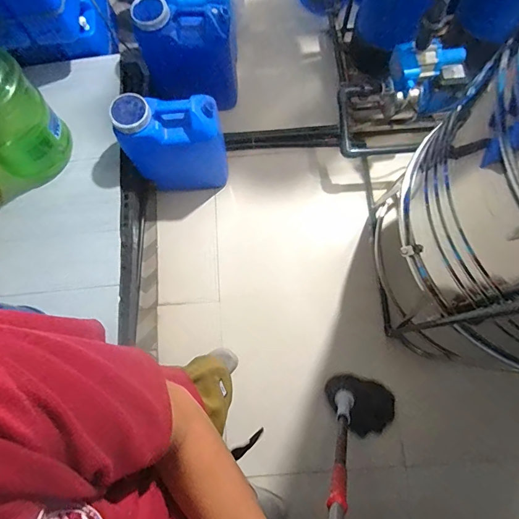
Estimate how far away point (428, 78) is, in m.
1.218
